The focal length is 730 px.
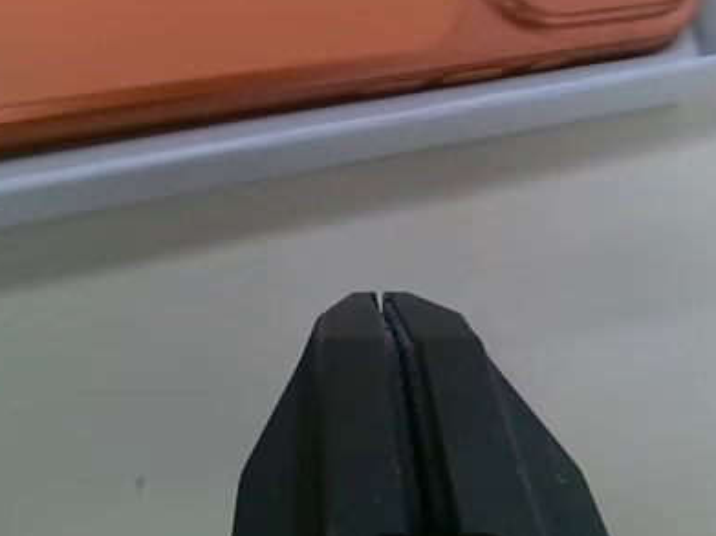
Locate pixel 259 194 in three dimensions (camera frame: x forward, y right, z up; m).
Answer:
(0.129, -0.018, 0.013)

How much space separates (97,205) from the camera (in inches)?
4.69

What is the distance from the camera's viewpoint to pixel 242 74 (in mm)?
113

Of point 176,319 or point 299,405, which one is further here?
point 176,319

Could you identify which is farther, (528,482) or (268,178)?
(268,178)

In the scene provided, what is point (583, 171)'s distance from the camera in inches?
6.00

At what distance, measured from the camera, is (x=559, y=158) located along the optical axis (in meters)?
0.151

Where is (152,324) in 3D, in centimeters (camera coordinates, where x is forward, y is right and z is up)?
(12.0, -3.5, -1.0)

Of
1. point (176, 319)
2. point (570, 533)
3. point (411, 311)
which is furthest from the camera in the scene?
point (176, 319)

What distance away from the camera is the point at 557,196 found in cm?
14.9

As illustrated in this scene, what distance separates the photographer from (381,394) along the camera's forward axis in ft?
0.233

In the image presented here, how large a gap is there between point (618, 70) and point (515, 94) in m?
0.023

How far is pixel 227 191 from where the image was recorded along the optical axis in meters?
0.128

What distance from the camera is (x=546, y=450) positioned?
0.071m

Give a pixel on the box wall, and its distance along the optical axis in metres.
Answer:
(290, 150), 0.121 metres

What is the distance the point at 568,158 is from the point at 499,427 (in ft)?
0.313

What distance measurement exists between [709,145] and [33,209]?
0.141 m
